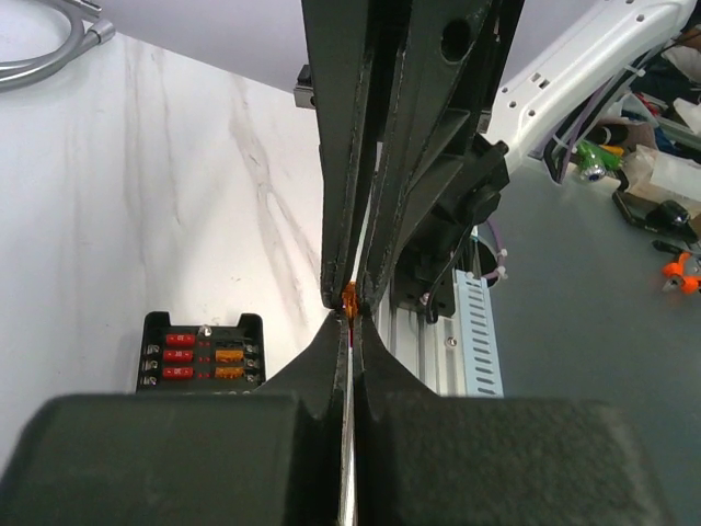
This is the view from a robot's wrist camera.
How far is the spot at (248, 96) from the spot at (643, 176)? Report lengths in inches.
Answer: 26.2 in.
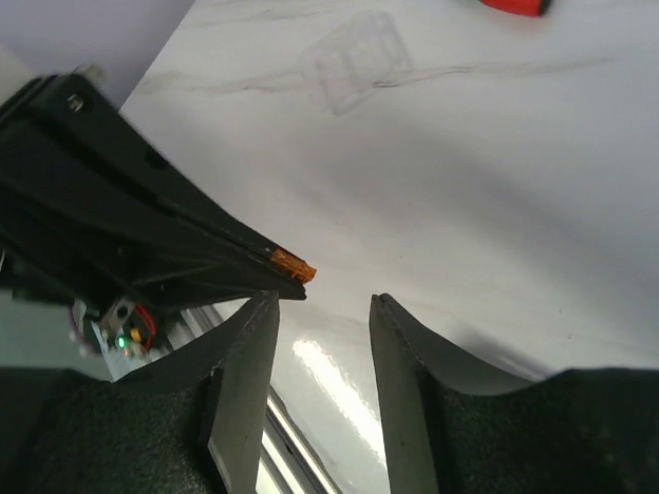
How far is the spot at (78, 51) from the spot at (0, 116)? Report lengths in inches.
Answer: 22.7 in.
